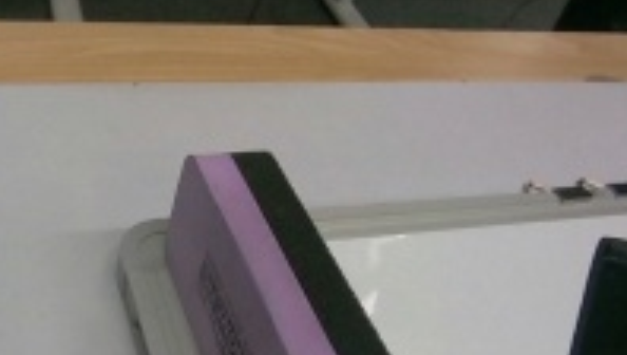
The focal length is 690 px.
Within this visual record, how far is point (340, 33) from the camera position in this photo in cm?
48.3

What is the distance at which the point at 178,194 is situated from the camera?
0.746 ft

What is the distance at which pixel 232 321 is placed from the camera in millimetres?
196

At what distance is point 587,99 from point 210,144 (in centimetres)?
24.8

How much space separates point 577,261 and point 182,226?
0.178 m

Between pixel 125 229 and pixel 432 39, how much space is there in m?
0.308

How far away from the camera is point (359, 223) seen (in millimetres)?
292

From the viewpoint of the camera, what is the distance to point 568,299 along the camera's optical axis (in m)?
0.295

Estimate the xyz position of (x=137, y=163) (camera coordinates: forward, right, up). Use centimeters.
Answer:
(29.7, -7.8, 0.7)

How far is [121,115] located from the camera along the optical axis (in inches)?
12.64

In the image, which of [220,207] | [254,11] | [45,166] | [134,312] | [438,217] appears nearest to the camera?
[220,207]

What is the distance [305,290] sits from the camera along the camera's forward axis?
0.613ft

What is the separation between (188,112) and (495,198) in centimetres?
14.7

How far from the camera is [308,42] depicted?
18.04 inches

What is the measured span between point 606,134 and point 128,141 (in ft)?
0.892

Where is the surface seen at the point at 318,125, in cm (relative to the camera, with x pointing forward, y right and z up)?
(35.8, 0.1, 2.6)

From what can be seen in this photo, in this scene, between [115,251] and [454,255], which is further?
[454,255]

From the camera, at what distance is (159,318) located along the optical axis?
0.734ft

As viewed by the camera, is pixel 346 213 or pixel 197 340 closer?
pixel 197 340

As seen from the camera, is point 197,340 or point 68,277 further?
point 68,277

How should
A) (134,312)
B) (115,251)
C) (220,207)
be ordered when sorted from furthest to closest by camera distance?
(115,251)
(134,312)
(220,207)

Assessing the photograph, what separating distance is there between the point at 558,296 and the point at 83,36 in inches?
11.30

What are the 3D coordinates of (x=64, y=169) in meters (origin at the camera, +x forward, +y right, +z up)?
(0.281, -0.106, 0.004)
